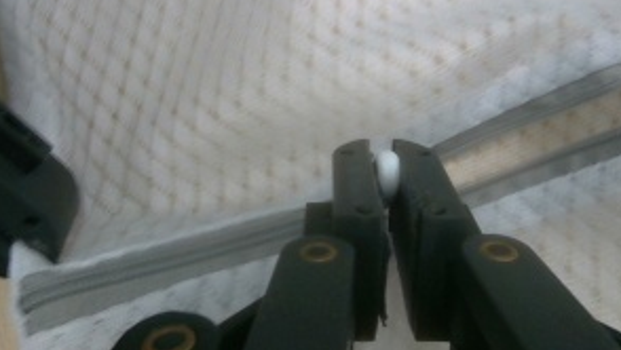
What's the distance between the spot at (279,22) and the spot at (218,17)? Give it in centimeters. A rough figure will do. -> Around 2 cm.
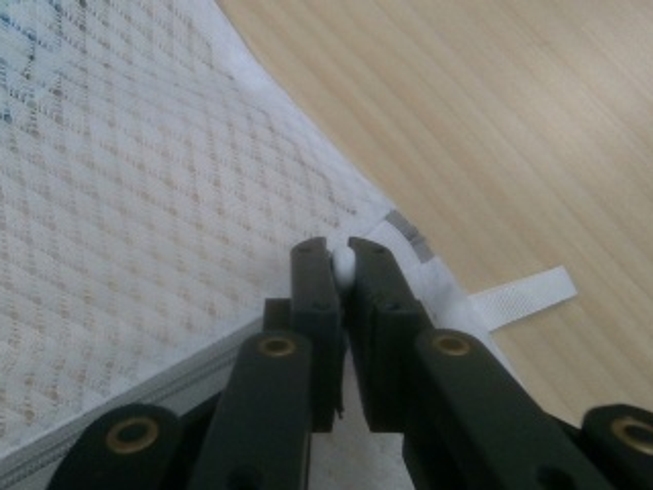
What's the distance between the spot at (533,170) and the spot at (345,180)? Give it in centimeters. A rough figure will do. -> Around 6 cm.
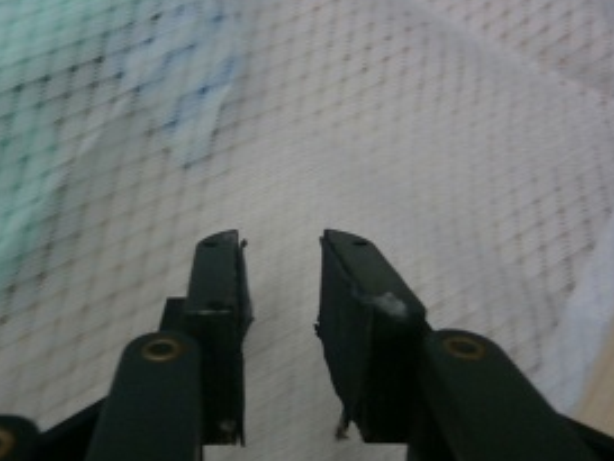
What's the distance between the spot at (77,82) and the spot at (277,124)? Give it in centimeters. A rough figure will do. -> Around 6 cm.
